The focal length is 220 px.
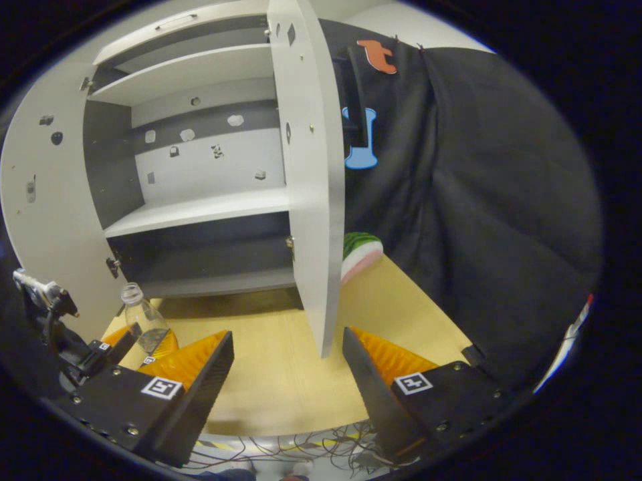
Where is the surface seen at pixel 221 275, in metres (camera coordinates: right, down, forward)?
(-0.270, 0.110, 0.532)

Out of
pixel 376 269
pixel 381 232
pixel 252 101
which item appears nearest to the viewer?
pixel 252 101

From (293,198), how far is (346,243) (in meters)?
0.34

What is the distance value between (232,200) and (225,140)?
26.3 centimetres

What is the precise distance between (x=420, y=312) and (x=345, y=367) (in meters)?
0.29

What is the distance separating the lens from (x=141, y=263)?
49.7 centimetres

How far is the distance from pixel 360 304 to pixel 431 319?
0.23 metres

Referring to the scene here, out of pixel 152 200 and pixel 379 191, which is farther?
pixel 379 191

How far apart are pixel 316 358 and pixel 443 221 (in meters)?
0.86

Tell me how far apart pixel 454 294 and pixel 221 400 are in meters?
1.09

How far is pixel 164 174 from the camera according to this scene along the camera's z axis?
1.687ft

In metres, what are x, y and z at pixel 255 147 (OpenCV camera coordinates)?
(-0.191, -0.331, 0.579)

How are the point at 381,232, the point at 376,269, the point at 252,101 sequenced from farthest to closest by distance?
the point at 381,232 → the point at 376,269 → the point at 252,101

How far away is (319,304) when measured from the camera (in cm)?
26.6

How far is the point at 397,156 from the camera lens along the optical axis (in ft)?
2.59

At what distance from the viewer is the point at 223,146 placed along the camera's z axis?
54.6 centimetres

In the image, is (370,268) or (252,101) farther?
(370,268)

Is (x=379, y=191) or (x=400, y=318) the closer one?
(x=400, y=318)

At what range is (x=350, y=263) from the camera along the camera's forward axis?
0.64 metres

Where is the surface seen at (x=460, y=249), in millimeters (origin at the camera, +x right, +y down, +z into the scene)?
(662, 41, 845)

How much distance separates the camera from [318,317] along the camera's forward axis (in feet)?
0.91

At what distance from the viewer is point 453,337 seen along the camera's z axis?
1.482ft

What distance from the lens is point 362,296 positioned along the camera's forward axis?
2.041 feet
